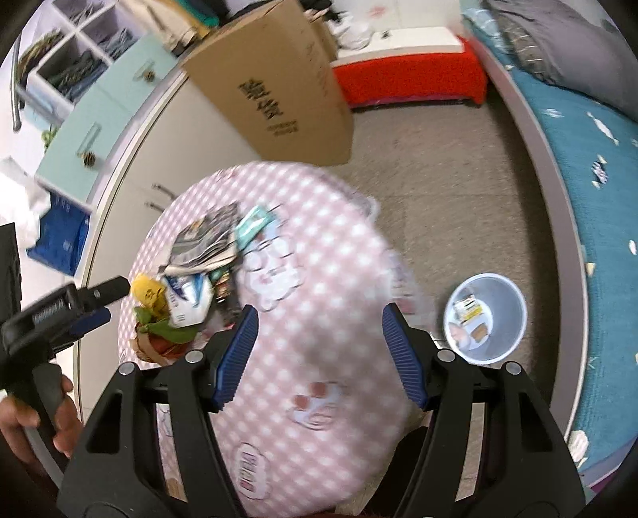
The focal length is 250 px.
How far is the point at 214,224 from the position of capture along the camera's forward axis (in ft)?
1.029

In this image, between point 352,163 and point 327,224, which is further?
point 352,163

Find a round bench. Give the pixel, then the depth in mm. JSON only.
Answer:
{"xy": [319, 359], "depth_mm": 222}

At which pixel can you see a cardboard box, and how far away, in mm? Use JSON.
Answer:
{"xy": [275, 80], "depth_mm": 760}

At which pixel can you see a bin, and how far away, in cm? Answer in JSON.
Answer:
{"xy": [485, 319], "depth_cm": 69.0}

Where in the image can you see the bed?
[598,199]

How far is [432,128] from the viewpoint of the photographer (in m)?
1.078

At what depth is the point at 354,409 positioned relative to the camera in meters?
0.191

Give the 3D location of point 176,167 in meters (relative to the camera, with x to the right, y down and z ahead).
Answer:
(-0.539, -0.291, 0.770)

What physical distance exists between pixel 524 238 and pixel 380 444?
981 mm

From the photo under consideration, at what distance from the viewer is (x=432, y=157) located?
3.370 feet

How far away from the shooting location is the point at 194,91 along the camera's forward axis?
0.777 meters

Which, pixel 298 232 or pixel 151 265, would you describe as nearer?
pixel 298 232

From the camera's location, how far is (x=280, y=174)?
331mm

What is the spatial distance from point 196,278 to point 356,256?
8.20 inches

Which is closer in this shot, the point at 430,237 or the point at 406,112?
the point at 430,237

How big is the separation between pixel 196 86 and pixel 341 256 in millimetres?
1020

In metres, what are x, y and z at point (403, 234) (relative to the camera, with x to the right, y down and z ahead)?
(0.334, -0.044, 0.960)

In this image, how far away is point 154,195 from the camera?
27.30 inches

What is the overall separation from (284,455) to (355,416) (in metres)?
0.100

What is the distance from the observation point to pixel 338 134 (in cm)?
104.8
